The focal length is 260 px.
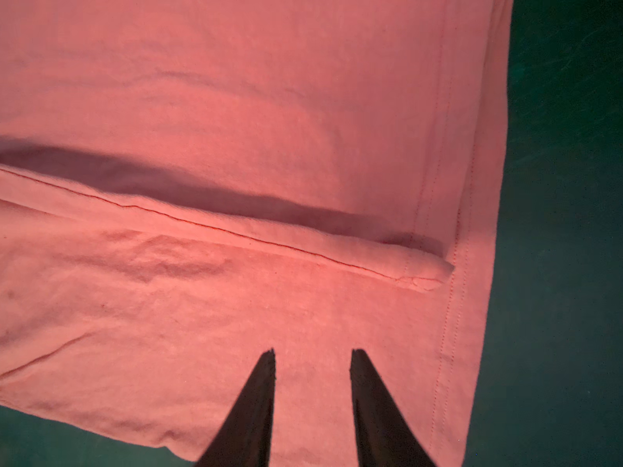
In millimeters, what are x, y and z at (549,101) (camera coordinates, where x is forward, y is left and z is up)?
(137, -125, 65)

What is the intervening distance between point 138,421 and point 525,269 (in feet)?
0.94

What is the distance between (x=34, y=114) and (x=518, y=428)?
374 mm

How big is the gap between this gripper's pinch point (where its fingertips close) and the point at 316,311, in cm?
7.5

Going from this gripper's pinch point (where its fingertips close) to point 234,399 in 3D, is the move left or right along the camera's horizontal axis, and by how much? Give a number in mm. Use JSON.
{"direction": "left", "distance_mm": 52}

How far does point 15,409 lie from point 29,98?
0.793ft

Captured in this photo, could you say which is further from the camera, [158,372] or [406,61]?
[158,372]

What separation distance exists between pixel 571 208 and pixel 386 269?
0.10 m

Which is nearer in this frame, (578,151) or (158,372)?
(578,151)

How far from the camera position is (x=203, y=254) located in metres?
0.18

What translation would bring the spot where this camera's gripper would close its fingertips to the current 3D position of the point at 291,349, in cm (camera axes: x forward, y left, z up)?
(8.2, 1.0, -2.6)

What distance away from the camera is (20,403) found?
0.22 metres

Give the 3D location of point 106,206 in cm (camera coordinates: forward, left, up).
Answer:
(17.2, 13.7, 1.7)

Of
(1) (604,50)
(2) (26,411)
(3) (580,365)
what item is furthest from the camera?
(2) (26,411)

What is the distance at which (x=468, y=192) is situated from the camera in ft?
0.49

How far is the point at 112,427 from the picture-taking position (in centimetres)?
21.2

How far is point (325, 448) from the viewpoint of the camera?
0.19m

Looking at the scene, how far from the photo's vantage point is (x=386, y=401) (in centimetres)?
7.3

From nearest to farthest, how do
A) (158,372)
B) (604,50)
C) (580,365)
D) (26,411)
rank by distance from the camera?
(604,50) → (580,365) → (158,372) → (26,411)

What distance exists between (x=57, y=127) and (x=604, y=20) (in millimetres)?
329

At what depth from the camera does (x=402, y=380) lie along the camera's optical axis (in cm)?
17.1

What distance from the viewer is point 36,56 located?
17.2cm

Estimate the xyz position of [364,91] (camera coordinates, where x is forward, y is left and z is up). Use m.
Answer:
(0.147, -0.030, 0.076)

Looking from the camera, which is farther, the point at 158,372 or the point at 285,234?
the point at 158,372

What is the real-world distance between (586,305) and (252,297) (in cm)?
19.4

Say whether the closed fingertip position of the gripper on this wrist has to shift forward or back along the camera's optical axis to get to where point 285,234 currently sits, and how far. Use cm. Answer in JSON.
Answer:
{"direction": "forward", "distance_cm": 5.7}

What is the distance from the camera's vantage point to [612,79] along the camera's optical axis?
5.18 inches
